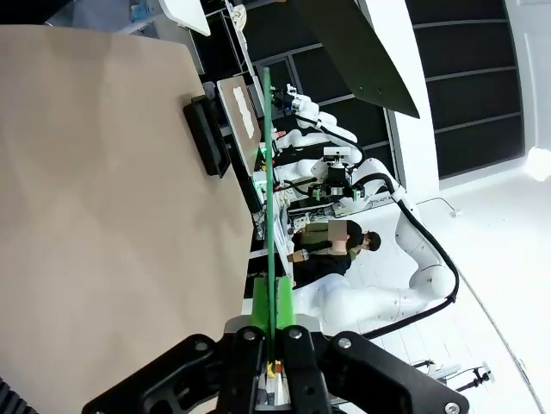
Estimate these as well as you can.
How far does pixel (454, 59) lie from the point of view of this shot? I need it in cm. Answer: 390.3 cm
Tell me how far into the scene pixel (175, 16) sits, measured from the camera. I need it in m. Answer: 0.750 m
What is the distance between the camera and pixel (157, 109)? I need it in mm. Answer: 501 mm
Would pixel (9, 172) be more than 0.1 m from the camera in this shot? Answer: Yes
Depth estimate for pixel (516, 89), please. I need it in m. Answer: 4.016 m
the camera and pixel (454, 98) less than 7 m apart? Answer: Yes
